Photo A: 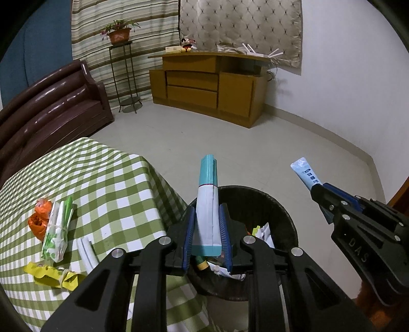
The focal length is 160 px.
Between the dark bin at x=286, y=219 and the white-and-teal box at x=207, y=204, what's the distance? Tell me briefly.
Estimated: 22.6 cm.
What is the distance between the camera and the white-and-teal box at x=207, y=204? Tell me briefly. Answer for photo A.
About 12.0 cm from the camera.
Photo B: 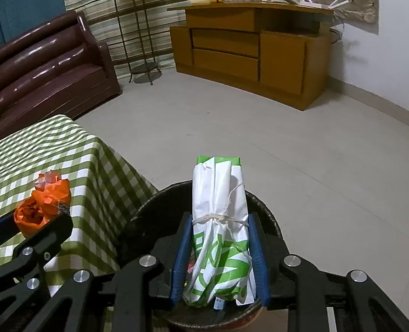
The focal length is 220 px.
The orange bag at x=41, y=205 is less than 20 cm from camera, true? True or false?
True.
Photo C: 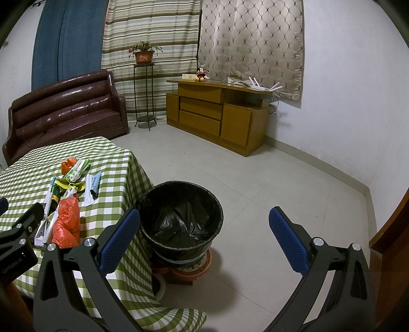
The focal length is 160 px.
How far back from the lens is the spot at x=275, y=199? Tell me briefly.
Depth: 107.5 cm.
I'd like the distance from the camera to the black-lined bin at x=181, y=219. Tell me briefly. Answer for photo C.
Maybe 45.6 cm.
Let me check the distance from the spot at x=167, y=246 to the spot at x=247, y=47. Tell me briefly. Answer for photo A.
Roughly 175.1 cm in a straight line.
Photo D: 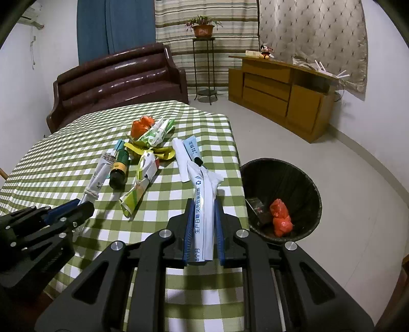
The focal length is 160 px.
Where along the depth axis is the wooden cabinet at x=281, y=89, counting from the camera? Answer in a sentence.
The camera is 127.6 cm from the wooden cabinet at x=281, y=89.
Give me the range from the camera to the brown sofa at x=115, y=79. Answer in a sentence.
I'd estimate 167.9 cm.
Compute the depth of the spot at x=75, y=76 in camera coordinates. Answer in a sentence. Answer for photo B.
It's 155.7 cm away.
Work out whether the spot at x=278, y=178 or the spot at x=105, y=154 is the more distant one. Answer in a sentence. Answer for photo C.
I think the spot at x=278, y=178.
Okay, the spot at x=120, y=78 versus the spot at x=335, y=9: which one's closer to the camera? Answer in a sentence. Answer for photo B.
The spot at x=335, y=9 is nearer the lens.
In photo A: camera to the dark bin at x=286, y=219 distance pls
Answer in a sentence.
It's about 27.0 cm away.
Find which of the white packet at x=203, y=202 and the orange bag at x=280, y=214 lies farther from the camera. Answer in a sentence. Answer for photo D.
The orange bag, it's more distant.
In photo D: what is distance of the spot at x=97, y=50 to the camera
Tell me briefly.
Estimated at 140.6 cm.
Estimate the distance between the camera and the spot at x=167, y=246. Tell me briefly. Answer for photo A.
Somewhere near 7.0 cm.
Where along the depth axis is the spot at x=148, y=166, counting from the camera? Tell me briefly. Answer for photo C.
Close to 134.0 cm.
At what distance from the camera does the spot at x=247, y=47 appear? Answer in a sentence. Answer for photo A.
It's about 118.0 cm away.
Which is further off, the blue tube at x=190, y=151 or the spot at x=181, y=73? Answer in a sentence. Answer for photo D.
The spot at x=181, y=73 is deeper.
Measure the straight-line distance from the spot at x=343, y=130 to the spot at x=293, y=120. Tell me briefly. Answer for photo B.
Looks like 32.1 cm.
